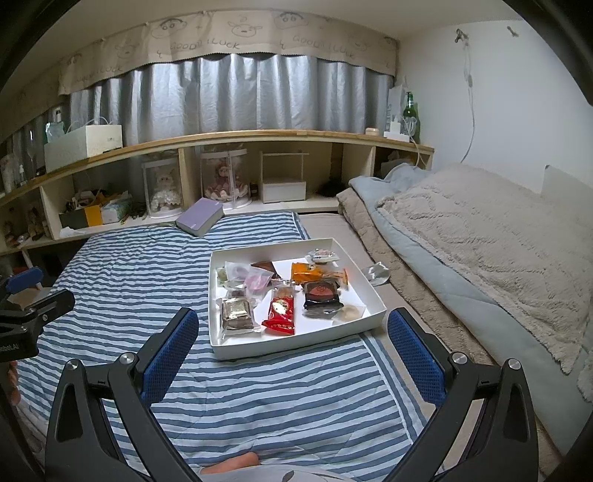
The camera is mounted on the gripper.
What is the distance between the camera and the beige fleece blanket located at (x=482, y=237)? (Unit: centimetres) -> ~38.6 centimetres
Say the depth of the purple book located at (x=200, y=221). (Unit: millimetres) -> ~648 millimetres
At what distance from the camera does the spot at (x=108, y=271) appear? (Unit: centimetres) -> ~45.7 centimetres
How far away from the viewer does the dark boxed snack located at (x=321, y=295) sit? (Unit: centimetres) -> ~42.8 centimetres
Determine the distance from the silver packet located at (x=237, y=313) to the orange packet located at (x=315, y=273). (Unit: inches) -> ~7.6 inches
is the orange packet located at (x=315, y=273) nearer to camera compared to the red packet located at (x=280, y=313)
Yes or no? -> no
